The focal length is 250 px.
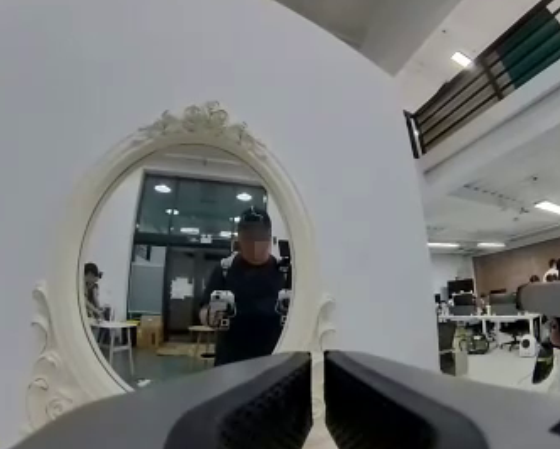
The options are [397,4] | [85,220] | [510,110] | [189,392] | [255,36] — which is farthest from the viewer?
[397,4]

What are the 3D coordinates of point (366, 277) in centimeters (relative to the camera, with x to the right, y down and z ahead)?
(22.1, 13.9, 61.9)

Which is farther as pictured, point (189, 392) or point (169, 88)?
point (169, 88)

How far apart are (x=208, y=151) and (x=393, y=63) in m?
4.897

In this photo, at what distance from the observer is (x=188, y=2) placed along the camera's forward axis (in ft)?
2.371

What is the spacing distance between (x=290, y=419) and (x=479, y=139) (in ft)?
10.348

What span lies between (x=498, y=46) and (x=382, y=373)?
11.713ft

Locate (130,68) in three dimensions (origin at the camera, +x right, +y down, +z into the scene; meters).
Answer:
(-0.424, -0.423, 0.599)

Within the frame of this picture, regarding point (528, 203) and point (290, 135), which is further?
point (528, 203)

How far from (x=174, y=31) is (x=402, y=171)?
2.842 ft

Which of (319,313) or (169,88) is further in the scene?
(169,88)

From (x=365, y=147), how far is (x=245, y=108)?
378 mm

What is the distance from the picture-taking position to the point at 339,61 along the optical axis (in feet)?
2.754

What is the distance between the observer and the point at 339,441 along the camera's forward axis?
0.089 metres

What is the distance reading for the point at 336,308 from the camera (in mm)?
575

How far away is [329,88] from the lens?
77.5 cm

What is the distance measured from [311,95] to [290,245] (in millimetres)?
488

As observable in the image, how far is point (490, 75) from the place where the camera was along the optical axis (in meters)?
2.012

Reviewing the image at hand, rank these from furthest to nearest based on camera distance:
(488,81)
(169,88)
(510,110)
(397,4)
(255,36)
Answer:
(397,4), (488,81), (510,110), (255,36), (169,88)

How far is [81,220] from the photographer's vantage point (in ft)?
1.521

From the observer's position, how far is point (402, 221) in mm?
705

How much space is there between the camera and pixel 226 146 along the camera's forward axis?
580 mm

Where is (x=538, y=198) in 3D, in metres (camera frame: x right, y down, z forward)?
(4.319, -0.438, 2.972)
